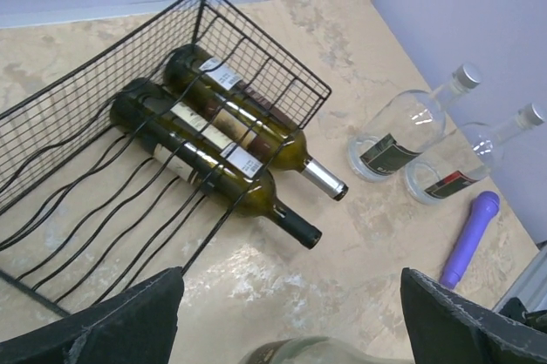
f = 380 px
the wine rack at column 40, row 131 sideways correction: 31.1 centimetres to the left
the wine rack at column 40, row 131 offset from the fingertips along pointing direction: 28.3 centimetres
